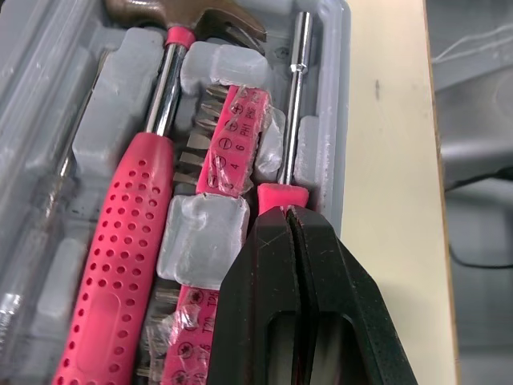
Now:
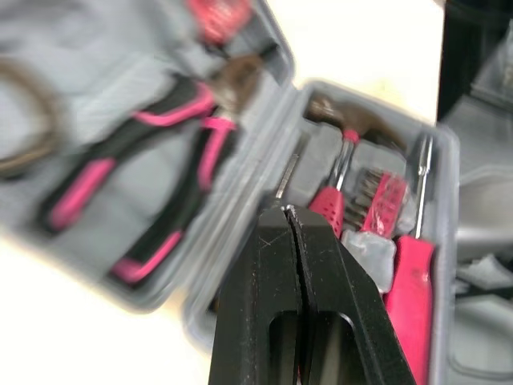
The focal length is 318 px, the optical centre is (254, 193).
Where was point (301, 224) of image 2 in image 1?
on the gripper
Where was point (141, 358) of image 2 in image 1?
out of view
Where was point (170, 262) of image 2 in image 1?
out of view
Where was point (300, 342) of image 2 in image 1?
on the gripper
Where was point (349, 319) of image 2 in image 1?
on the gripper
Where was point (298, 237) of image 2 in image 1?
on the gripper
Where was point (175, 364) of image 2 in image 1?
out of view
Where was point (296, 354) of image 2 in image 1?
on the gripper
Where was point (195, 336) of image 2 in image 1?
out of view
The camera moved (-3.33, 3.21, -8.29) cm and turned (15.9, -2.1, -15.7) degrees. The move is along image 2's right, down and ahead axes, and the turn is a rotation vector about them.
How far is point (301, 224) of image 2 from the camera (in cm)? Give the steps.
Same point in image 1: it moves with the camera, so can't triangulate
Depth by eye ≈ 7.7 cm
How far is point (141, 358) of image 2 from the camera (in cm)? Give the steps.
Same point in image 1: out of view, so can't triangulate
Depth by eye ≈ 14.7 cm
